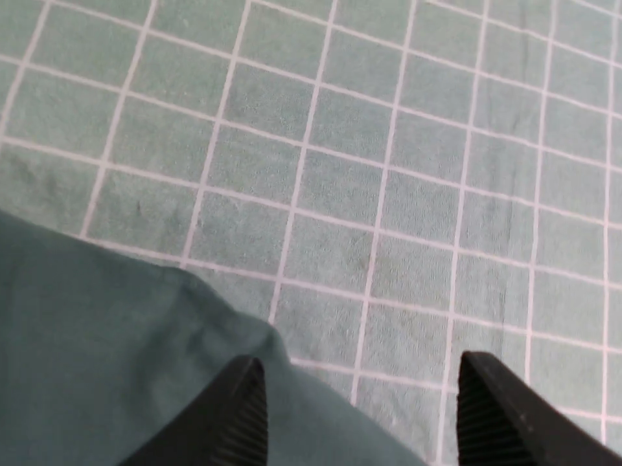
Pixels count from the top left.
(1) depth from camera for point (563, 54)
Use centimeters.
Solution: 37.6 centimeters
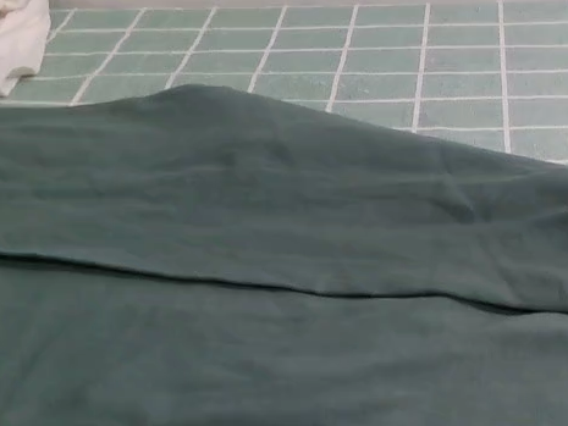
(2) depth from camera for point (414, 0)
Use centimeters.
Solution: 78.1 centimeters
